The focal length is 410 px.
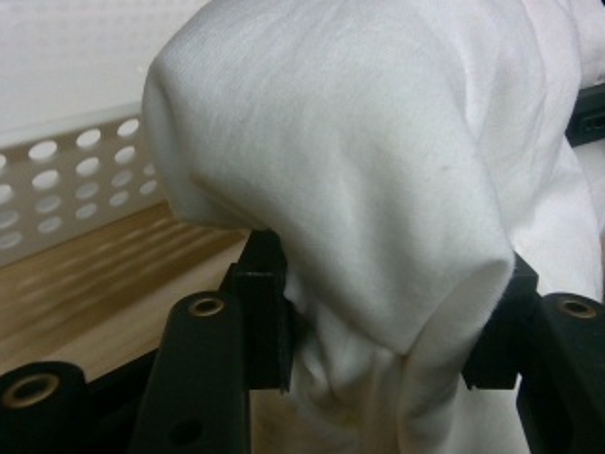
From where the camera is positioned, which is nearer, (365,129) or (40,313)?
(365,129)

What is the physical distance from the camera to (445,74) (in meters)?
0.078

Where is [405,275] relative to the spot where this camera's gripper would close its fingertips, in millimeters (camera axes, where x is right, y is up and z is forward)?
(1, -2, -39)

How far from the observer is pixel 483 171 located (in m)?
0.071

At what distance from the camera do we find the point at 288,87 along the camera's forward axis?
0.254ft

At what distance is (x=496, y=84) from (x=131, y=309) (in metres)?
0.172

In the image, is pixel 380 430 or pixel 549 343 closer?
pixel 549 343

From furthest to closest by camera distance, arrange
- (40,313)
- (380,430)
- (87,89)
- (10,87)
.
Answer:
(87,89)
(10,87)
(40,313)
(380,430)

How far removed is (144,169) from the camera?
0.188 m

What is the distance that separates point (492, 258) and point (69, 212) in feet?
0.558

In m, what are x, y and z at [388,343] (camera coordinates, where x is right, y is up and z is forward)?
(0.017, -0.022, 0.078)

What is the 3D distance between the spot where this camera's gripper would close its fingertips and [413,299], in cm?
3.9

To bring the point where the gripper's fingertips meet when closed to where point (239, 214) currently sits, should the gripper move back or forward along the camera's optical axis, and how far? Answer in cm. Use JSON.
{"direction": "back", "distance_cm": 2.1}

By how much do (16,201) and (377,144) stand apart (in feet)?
0.453

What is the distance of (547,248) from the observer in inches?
4.36

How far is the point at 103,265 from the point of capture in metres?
0.196

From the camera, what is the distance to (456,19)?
0.289 ft

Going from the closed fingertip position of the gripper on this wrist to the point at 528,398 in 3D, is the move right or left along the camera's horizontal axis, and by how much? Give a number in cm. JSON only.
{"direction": "right", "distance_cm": 2.3}

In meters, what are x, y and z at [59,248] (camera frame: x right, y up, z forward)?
(-0.111, -0.010, 0.193)

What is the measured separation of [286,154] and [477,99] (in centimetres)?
4.7

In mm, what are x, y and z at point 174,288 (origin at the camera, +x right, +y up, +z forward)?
(-61, -30, 202)

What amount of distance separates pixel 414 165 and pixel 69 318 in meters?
0.168

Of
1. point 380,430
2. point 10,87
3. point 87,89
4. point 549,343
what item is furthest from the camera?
point 87,89

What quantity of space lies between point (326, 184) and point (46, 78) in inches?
9.29

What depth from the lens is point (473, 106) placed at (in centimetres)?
8.9

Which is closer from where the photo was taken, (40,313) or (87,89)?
(40,313)

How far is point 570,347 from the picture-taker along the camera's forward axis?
0.059 meters
